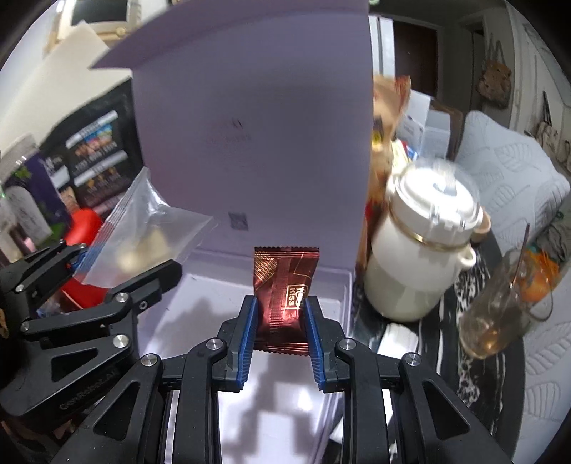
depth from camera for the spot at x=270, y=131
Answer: It's 14.6 centimetres away.
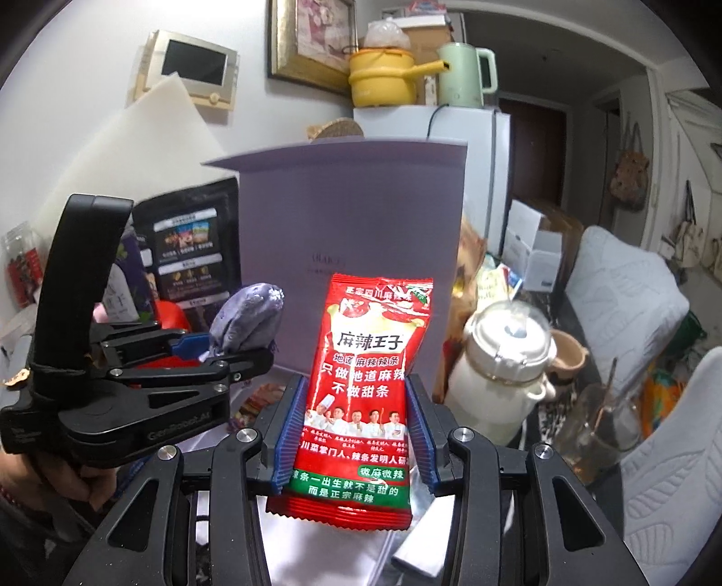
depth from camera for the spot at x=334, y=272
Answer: It's 24.9 centimetres away.
